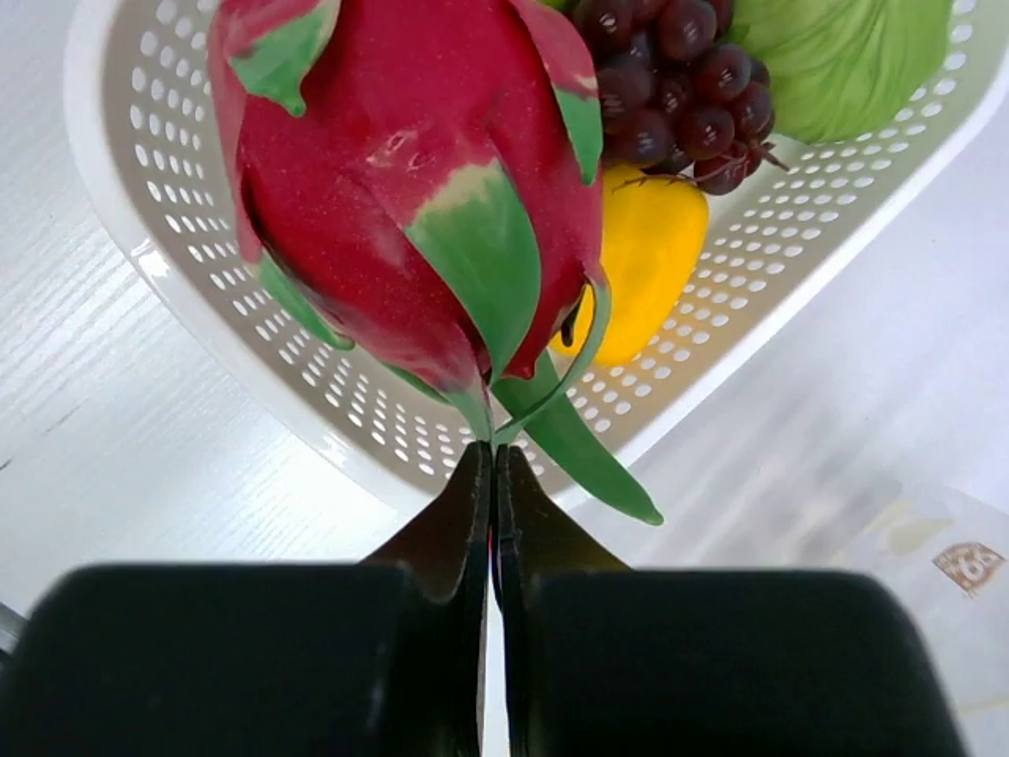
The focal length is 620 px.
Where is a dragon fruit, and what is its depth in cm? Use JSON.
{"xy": [412, 142], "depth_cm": 9.8}
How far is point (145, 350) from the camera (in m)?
0.274
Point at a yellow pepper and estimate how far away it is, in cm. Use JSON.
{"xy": [653, 220], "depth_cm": 24.6}
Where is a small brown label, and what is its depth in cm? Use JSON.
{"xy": [968, 563], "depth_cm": 43.4}
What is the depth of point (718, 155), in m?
0.235
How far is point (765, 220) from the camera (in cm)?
30.4
